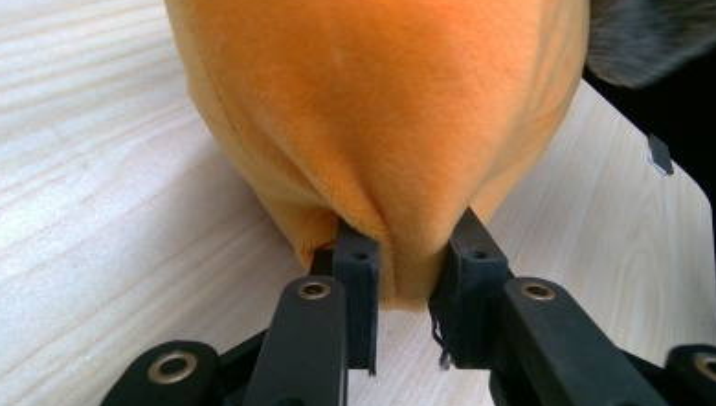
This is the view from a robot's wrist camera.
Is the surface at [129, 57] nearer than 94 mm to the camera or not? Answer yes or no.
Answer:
no
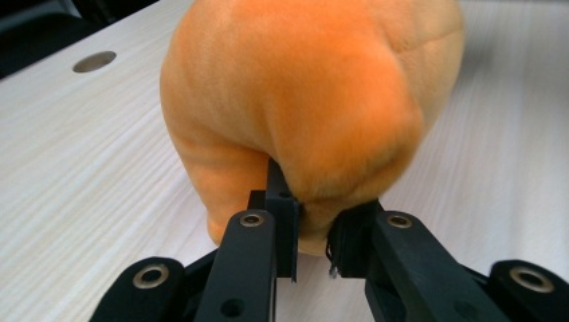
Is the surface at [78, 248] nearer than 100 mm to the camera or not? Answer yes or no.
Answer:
no
